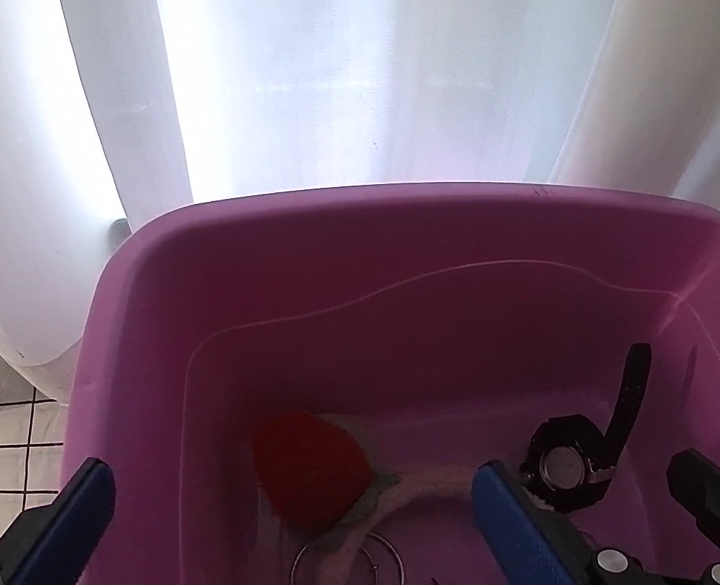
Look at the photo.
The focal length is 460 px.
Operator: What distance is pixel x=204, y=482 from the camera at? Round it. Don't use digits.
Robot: Nineteen centimetres.
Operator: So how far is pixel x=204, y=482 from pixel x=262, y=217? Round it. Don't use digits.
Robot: Thirteen centimetres.
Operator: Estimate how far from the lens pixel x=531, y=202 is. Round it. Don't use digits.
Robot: Twenty centimetres.
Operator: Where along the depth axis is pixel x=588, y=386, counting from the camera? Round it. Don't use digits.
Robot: Thirty-three centimetres.
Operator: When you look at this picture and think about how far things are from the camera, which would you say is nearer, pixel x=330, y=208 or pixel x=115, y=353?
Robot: Pixel x=115, y=353.
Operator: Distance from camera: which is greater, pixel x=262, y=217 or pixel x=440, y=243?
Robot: Pixel x=440, y=243.
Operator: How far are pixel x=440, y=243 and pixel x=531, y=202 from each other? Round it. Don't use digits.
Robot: Five centimetres.
